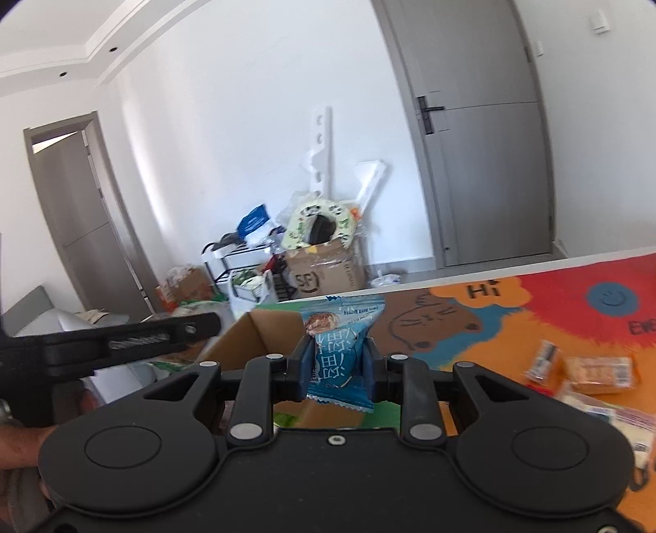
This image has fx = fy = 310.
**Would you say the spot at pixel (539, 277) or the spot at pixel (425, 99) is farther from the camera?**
The spot at pixel (425, 99)

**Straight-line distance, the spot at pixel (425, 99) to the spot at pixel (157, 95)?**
6.5 ft

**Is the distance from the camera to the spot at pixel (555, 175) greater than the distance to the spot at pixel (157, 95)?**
Nope

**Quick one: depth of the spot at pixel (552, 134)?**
4.3 ft

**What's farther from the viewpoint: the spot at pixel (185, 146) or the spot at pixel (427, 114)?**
The spot at pixel (185, 146)

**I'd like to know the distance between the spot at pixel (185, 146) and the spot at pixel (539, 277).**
7.6 ft

